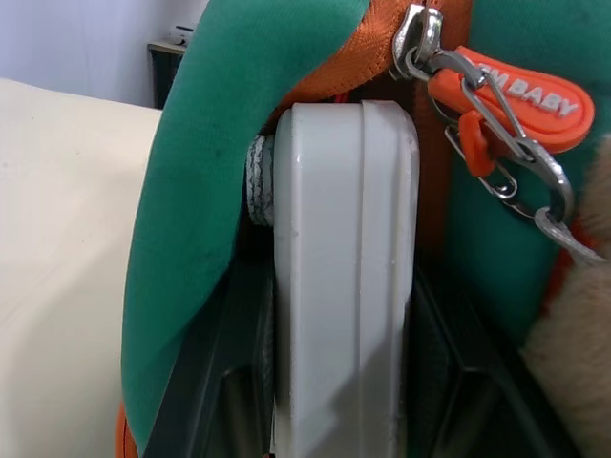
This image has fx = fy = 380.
Depth to the white box at pixel column 344, row 287, please.
(A) 7 centimetres
(B) 2 centimetres
(C) 3 centimetres
(D) 5 centimetres
A
Would the spot at pixel column 458, row 28 be more than 3 centimetres from the camera in this shot?
(A) No
(B) Yes
B
Estimate how far from the lens the spot at pixel column 25, row 314 is.
(A) 32 centimetres
(B) 23 centimetres
B
Any idea how far the spot at pixel column 25, row 314 is from the white box at pixel column 344, row 287?
(A) 34 centimetres
(B) 48 centimetres
(C) 17 centimetres
(D) 24 centimetres
D
Give an estimate of the distance between the spot at pixel column 354, row 148 and the spot at pixel column 159, row 156.
(A) 2 centimetres
(B) 4 centimetres
B
How far away does the spot at pixel column 316, row 231 sit from the point where this was shot?
(A) 4 centimetres
(B) 7 centimetres
B
